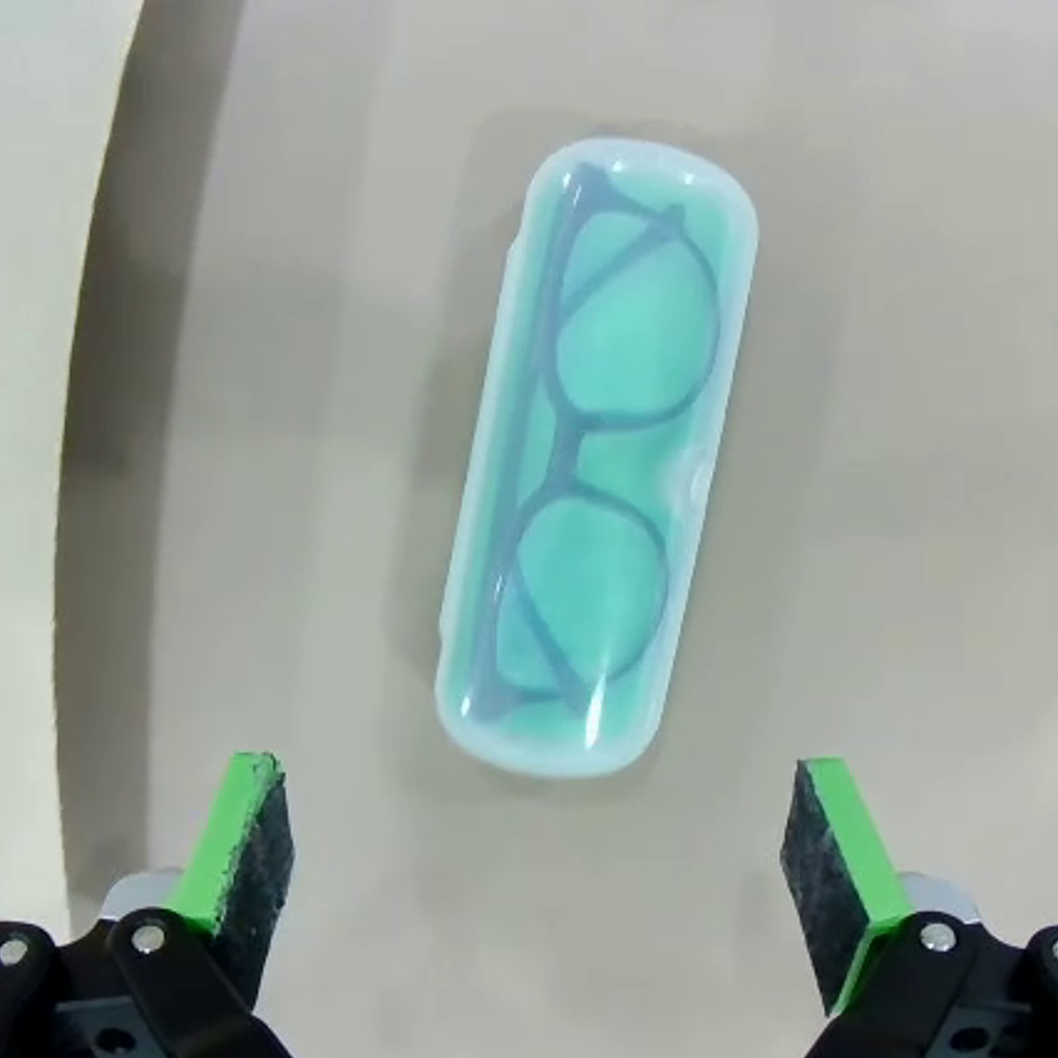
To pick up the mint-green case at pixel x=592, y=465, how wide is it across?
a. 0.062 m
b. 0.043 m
a

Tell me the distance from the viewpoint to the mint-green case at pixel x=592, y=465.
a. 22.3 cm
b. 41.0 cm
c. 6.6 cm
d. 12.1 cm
a

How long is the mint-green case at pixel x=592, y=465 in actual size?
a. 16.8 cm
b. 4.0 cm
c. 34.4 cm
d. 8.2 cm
a

